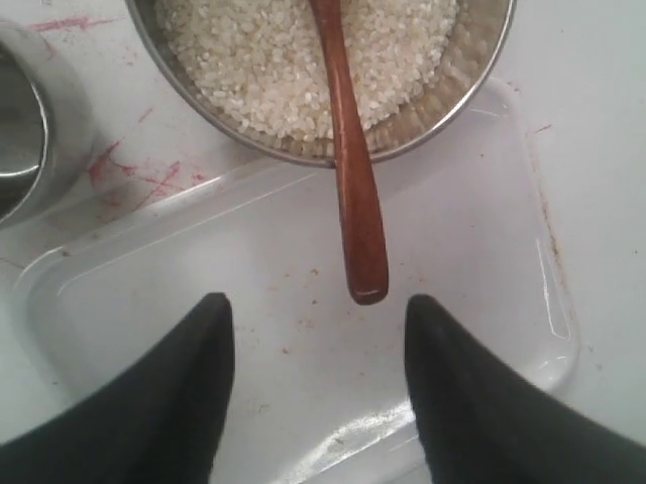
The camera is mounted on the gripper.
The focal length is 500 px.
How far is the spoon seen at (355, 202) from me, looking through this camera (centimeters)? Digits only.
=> 17.6
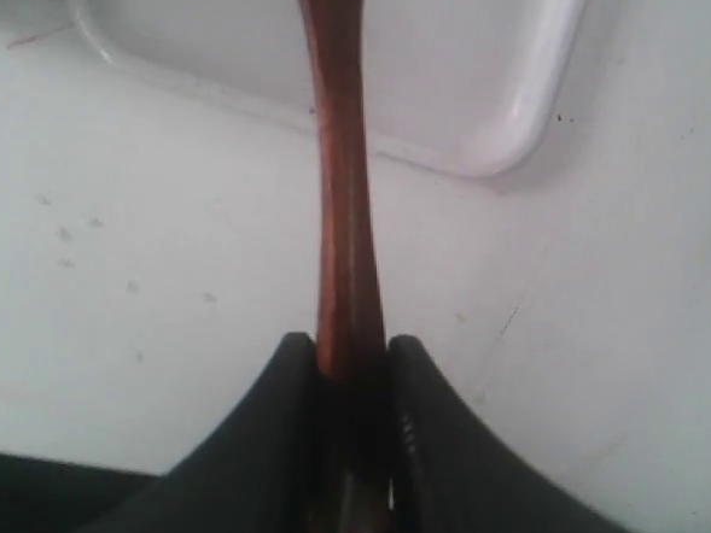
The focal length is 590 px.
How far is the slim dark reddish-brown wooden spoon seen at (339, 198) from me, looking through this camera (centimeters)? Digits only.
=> 10.7
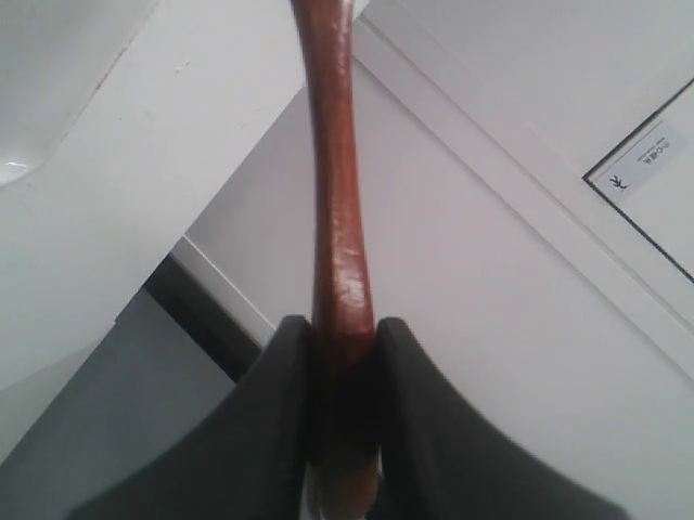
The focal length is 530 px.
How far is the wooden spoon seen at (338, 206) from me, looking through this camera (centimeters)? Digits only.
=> 11.0
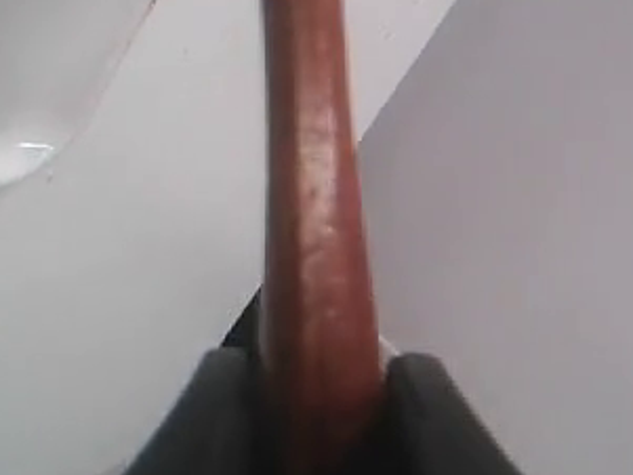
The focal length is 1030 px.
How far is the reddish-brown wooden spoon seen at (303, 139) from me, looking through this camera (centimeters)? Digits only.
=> 10.7
